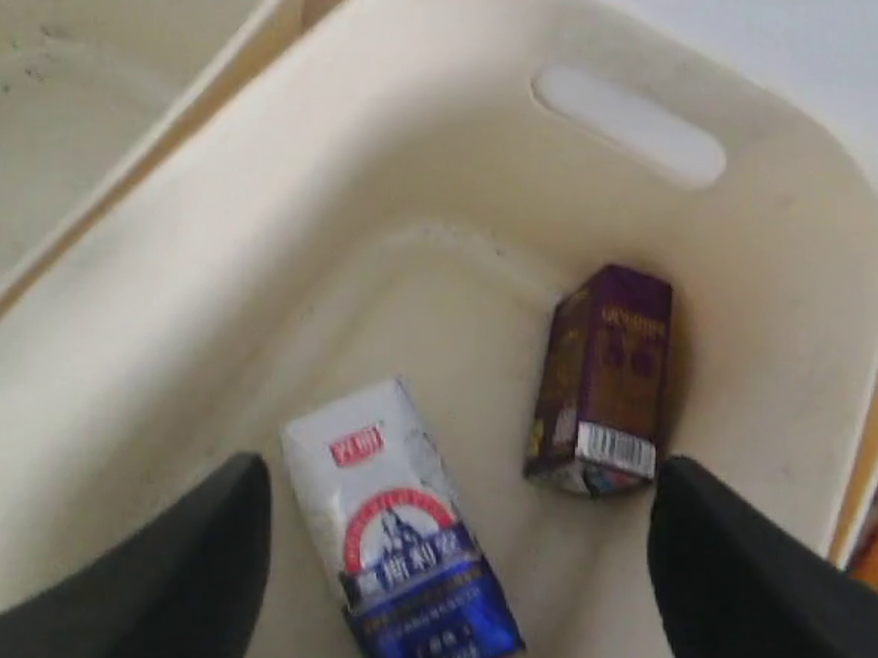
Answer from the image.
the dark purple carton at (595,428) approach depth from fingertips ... 13.3 centimeters
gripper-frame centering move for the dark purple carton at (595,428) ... Right 4.5 centimeters, down 6.3 centimeters
